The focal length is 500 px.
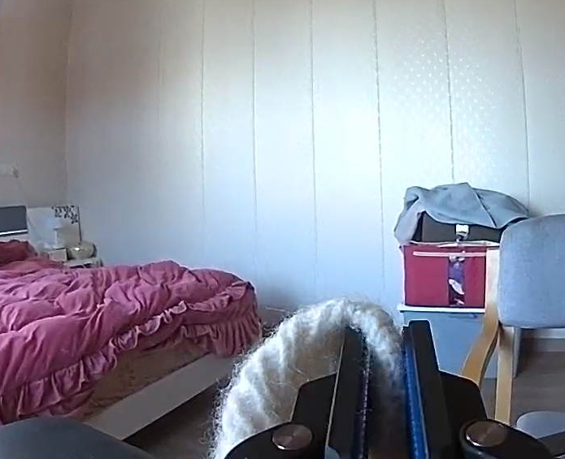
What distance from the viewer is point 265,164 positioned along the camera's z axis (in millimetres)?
2901

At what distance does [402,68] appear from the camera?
8.191 ft

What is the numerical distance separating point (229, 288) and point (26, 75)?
8.156 feet

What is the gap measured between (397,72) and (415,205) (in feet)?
2.610

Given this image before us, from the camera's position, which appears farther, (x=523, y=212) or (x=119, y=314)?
(x=523, y=212)

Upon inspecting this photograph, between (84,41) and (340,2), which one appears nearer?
(340,2)

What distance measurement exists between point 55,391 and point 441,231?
1.626m

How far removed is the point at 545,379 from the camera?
1926 mm

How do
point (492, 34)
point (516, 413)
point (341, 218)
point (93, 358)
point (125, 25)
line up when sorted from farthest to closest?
point (125, 25)
point (341, 218)
point (492, 34)
point (516, 413)
point (93, 358)

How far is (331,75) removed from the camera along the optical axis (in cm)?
268.1

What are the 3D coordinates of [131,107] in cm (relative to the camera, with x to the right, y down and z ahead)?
(-108.8, -83.4, 336.3)

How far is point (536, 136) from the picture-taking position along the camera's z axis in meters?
2.208

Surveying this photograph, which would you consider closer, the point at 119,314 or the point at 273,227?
the point at 119,314

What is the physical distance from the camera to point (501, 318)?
2.992 feet

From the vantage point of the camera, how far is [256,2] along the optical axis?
2.867 metres

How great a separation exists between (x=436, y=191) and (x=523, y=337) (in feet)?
2.953

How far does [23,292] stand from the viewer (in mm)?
1761

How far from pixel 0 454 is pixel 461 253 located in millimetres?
1827

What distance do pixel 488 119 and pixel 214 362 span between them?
5.670 ft

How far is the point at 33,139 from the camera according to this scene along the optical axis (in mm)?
3399

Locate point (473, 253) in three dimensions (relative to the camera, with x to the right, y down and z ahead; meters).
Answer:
(0.787, 0.105, 1.976)

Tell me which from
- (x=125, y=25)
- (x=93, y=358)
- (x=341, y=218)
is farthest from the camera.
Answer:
(x=125, y=25)

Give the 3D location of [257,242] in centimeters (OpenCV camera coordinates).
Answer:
(-15.0, 7.6, 296.0)
